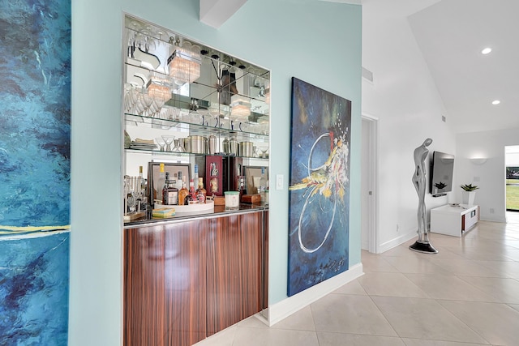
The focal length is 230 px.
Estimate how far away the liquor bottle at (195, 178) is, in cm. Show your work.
Opposite edges: (196, 164), (195, 188)
Physical size ≈ 19.8 cm
Size in pixels = √((196 - 195)² + (188 - 164)²) = 24 px
Depth = focal length · physical size / size in pixels = 230 · 19.8 / 24 = 189.8 cm
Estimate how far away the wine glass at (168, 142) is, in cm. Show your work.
Opposite edges: (167, 135), (167, 151)
Physical size ≈ 12.3 cm
Size in pixels = 151 - 135 = 16 px
Depth = focal length · physical size / size in pixels = 230 · 12.3 / 16 = 176.8 cm
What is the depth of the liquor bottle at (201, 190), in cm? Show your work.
Opposite edges: (201, 177), (201, 202)
Physical size ≈ 20.0 cm
Size in pixels = 202 - 177 = 25 px
Depth = focal length · physical size / size in pixels = 230 · 20.0 / 25 = 184.0 cm
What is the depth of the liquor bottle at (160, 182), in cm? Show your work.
Opposite edges: (163, 163), (159, 200)
Physical size ≈ 28.7 cm
Size in pixels = √((163 - 159)² + (200 - 163)²) = 37 px
Depth = focal length · physical size / size in pixels = 230 · 28.7 / 37 = 178.4 cm
